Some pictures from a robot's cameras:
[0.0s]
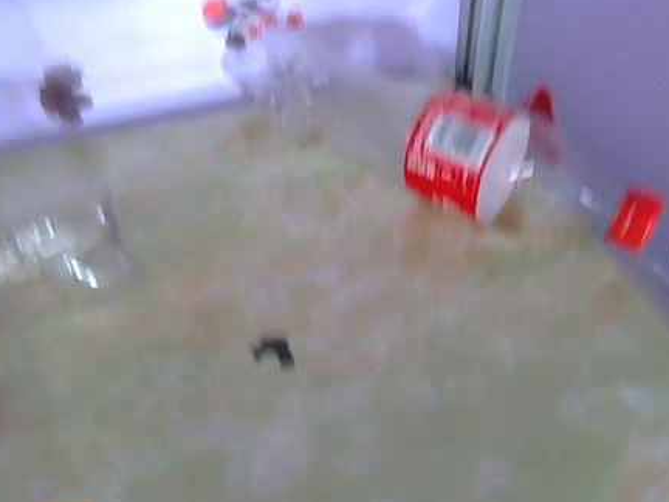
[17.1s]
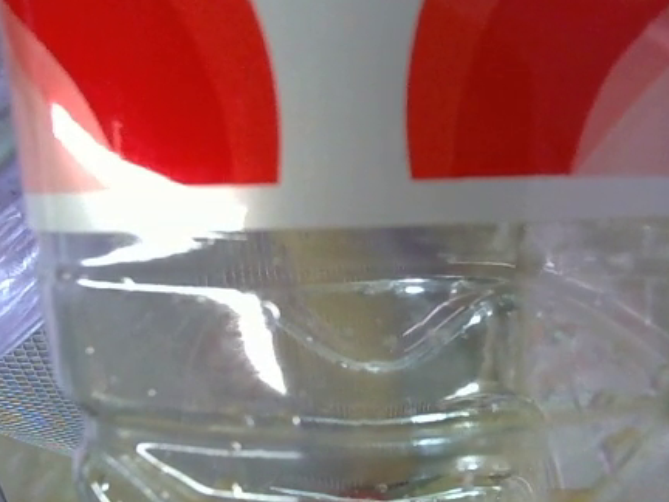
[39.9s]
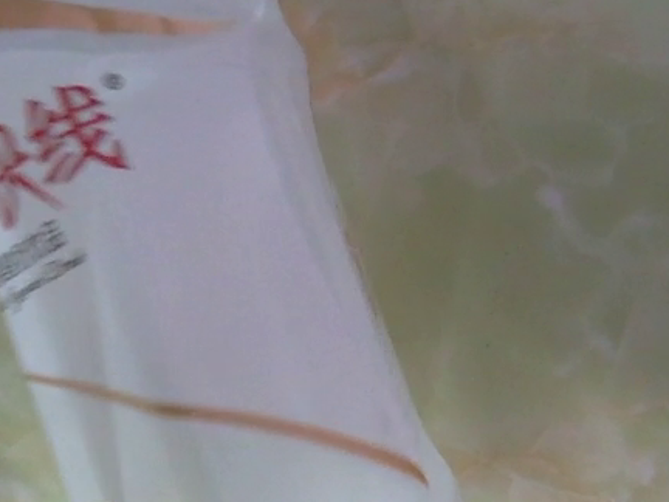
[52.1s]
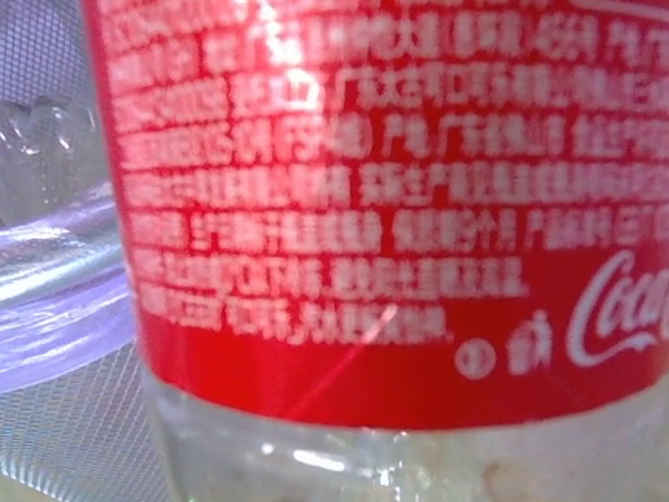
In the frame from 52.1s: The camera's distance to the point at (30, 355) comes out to 162 mm.
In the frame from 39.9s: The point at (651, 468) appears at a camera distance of 132 mm.
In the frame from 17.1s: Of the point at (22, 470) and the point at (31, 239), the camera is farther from the point at (22, 470).
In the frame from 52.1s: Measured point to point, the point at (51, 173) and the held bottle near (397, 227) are 250 mm apart.
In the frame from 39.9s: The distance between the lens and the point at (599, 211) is 135 mm.
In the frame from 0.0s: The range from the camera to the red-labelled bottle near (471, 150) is 306 mm.
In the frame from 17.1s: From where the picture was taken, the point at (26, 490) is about 549 mm away.
